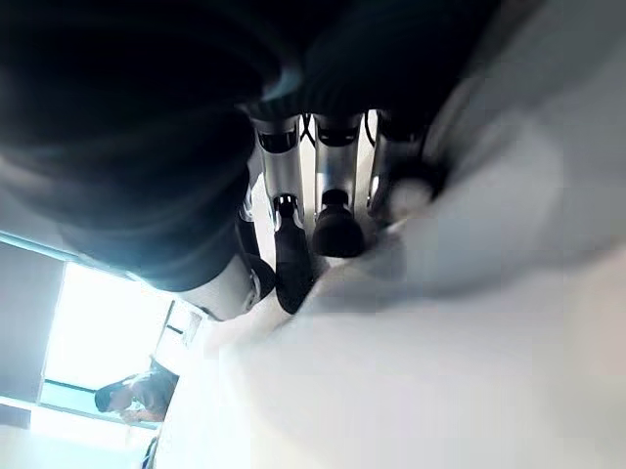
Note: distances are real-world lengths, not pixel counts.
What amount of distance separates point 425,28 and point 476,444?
0.100 m

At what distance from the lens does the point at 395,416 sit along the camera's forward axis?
88 mm

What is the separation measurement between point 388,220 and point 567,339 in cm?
6.3

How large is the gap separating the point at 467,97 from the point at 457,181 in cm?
2.5

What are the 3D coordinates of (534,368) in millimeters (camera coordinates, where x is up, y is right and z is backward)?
(-27, 52, -69)

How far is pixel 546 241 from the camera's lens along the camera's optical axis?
74mm

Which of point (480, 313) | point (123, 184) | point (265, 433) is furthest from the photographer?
point (265, 433)

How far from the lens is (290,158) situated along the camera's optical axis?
0.442ft

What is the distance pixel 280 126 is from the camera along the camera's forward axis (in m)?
0.121

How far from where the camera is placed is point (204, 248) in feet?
0.275

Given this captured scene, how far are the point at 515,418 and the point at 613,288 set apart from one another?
0.112ft

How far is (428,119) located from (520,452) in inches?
3.65

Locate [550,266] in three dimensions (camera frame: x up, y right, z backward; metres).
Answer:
(-0.004, 0.059, -0.072)

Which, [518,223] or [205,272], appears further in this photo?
[205,272]

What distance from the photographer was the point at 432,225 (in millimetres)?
98

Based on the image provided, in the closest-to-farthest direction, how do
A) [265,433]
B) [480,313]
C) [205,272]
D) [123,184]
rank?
[123,184] → [480,313] → [205,272] → [265,433]

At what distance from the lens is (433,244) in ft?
0.312

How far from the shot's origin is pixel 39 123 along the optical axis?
4.8 cm

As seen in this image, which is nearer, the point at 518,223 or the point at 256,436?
the point at 518,223

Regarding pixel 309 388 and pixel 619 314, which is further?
pixel 309 388

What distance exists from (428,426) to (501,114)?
0.087 meters

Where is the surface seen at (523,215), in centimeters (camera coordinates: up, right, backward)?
(0.9, 5.7, -7.8)

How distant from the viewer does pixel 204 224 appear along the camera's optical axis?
0.254 ft
